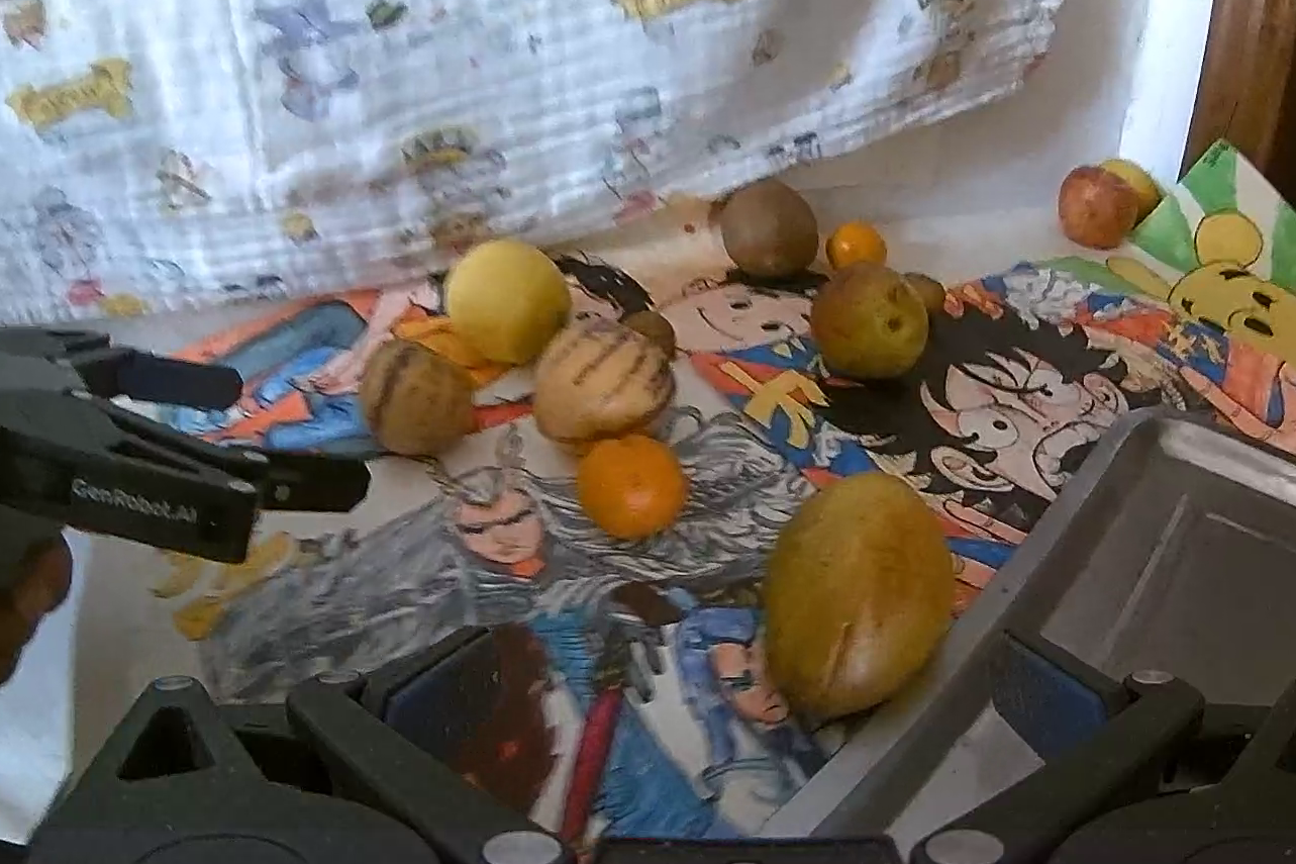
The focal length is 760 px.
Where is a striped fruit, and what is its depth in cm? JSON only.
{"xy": [604, 381], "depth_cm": 25.9}
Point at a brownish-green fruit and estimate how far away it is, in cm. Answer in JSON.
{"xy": [863, 573], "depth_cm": 18.5}
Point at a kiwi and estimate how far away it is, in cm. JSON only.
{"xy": [767, 226], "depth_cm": 39.6}
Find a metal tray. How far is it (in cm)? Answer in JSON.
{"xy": [1199, 555], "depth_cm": 24.9}
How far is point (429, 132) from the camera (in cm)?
30.5
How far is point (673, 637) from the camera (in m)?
0.21
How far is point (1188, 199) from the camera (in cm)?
48.9
